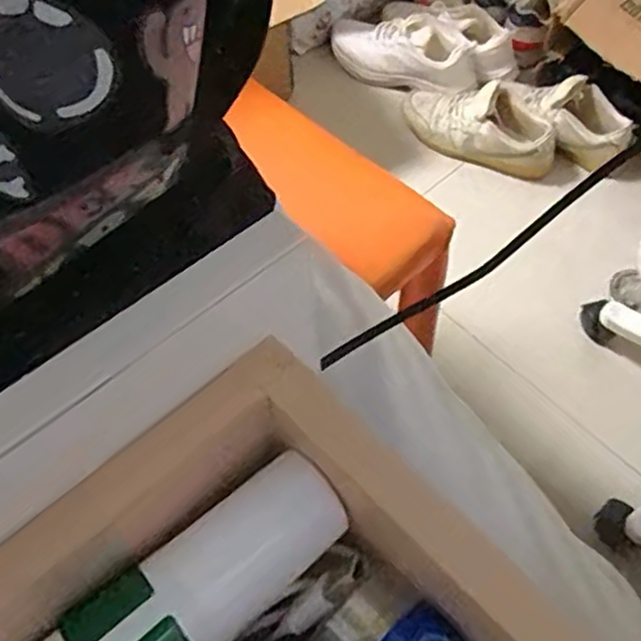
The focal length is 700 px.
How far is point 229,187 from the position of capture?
16.68 inches

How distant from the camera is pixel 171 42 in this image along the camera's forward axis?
0.822 feet

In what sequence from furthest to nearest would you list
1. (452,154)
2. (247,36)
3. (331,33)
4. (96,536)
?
(331,33), (452,154), (247,36), (96,536)

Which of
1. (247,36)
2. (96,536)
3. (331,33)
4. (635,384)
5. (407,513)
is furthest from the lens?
(331,33)

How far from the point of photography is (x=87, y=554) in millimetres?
235

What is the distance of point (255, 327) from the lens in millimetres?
241

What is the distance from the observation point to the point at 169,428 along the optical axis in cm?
24.4

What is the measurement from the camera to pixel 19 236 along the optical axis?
27.7 cm

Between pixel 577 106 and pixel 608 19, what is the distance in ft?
0.500

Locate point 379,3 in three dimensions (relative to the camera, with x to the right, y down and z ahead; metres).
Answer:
(0.116, -0.637, 1.337)

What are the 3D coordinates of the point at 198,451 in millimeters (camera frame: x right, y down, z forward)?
(-38, 40, 242)

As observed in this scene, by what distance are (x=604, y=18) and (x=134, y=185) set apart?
1.053 m

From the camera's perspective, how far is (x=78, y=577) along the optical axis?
233mm

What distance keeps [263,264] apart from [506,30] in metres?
1.156

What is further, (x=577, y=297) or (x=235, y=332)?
(x=577, y=297)

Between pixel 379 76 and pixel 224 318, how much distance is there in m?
1.108

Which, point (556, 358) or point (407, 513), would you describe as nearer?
point (407, 513)

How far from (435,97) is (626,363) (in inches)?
21.47

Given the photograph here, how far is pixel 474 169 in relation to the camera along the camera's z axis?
3.851ft

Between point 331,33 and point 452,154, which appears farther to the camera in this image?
point 331,33

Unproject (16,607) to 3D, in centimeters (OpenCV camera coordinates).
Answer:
(-8.5, 7.9, 22.9)

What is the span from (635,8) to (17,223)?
110.3 centimetres

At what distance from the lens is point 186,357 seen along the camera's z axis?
24.2 centimetres
